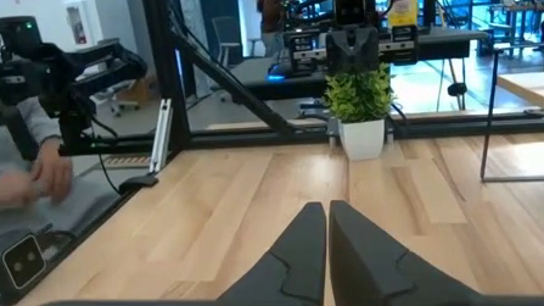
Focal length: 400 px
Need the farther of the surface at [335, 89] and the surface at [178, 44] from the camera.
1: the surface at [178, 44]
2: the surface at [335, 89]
1: the surface at [178, 44]
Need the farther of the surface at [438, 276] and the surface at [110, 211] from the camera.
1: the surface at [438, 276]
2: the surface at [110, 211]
2: the surface at [110, 211]
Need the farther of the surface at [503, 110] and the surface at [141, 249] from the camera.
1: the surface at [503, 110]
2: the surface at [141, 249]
1: the surface at [503, 110]
